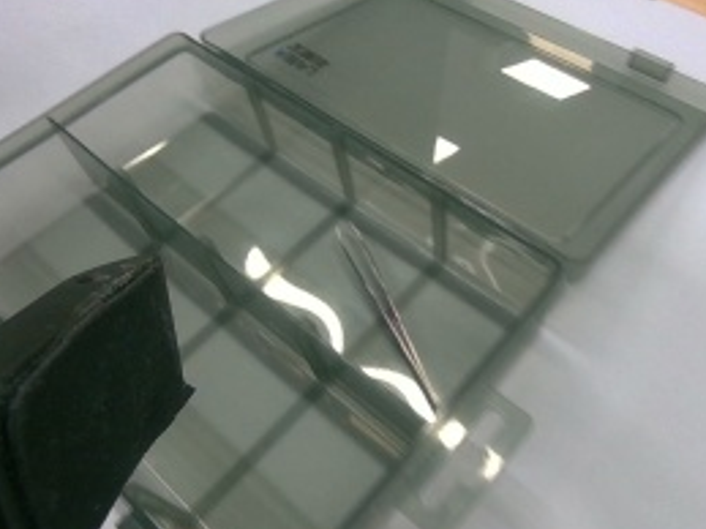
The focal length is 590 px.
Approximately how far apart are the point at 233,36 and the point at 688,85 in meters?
0.229

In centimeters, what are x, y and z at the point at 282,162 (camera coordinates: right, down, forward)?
(-3.0, -4.5, 27.0)

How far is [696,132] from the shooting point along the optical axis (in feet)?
0.806

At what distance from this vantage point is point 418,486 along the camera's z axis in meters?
0.185

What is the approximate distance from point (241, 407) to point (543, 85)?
19.7 centimetres

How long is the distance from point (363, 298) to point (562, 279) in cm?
7.6

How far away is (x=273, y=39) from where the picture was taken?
0.315 m

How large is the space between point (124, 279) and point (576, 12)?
304mm

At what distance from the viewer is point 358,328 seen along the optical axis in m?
0.219

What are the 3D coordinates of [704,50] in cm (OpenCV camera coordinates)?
(17.5, -10.7, 27.8)

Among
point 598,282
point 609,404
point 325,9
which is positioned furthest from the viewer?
point 325,9

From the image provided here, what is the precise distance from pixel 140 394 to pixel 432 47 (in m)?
0.261

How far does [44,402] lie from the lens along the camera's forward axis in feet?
0.210

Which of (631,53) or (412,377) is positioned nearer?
(412,377)

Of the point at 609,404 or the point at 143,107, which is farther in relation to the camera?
the point at 143,107

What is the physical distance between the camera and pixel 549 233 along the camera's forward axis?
0.229m

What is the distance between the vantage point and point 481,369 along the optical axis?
20.2cm

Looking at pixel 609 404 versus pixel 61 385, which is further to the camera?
pixel 609 404

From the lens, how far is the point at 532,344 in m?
0.206

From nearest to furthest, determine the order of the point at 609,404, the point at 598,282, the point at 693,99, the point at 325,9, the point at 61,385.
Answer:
the point at 61,385
the point at 609,404
the point at 598,282
the point at 693,99
the point at 325,9

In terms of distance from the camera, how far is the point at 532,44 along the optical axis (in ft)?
0.954

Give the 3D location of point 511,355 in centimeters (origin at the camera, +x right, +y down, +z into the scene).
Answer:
(5.6, 3.2, 20.5)

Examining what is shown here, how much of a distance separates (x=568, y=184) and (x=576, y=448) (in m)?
0.112
